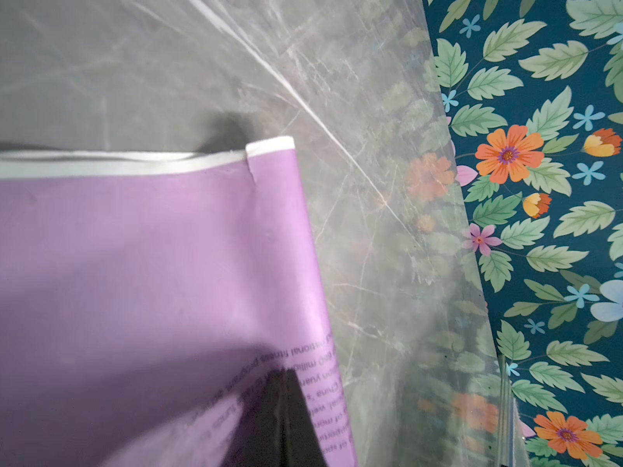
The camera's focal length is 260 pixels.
The purple sheet near (120, 299): does the gripper go up or down in its camera picture to point straight at it? -> up
hmm, the purple sheet near (120, 299)... left of my hand or right? -> left
